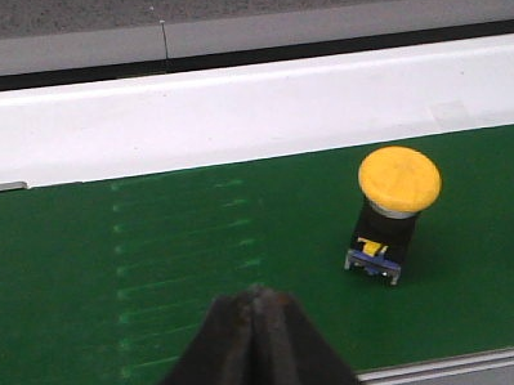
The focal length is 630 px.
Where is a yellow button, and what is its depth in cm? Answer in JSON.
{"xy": [399, 180], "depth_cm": 30.9}
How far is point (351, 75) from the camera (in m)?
0.561
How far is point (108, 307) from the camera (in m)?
0.348
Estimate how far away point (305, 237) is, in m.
0.376
